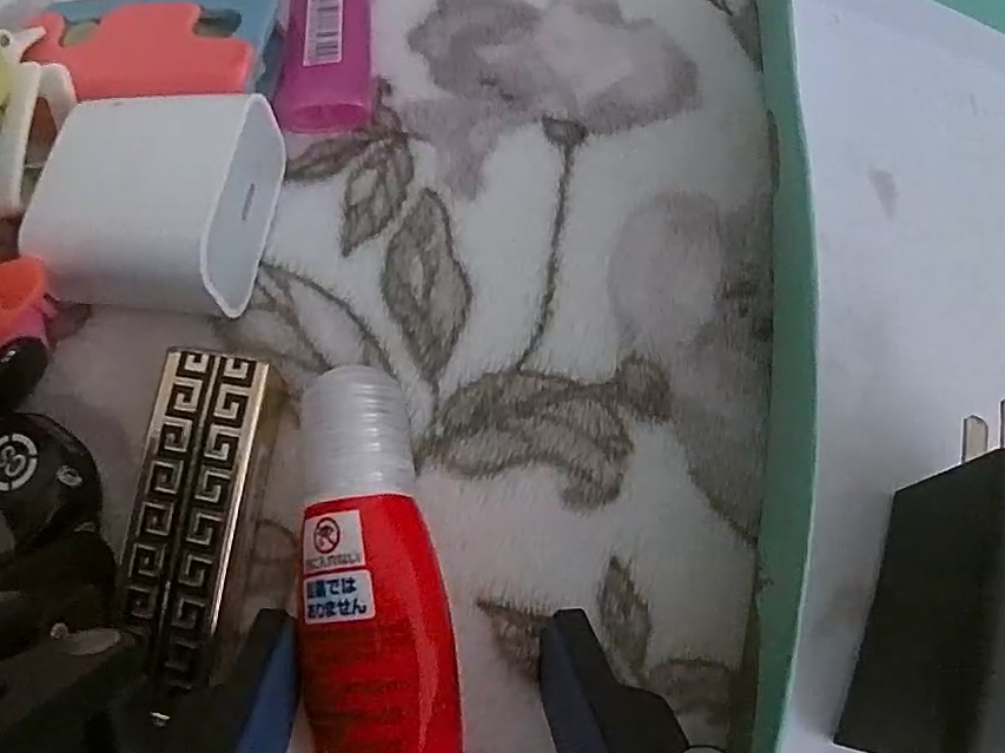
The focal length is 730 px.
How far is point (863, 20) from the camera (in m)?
0.147
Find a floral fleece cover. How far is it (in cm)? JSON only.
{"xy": [580, 101], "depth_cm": 14.9}
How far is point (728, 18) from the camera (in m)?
0.153
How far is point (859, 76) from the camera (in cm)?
14.4
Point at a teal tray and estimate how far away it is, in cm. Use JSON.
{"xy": [789, 314], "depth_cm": 11.7}
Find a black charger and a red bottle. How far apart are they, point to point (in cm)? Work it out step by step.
Black charger: at (976, 608), depth ≈ 8.4 cm
Red bottle: at (378, 608), depth ≈ 10.8 cm
Gap across the image ≈ 9.1 cm
Depth gap = 10.8 - 8.4 = 2.4 cm
Distance = √(gap across the image² + depth gap²) = √(9.1² + 2.4²) = 9.4 cm
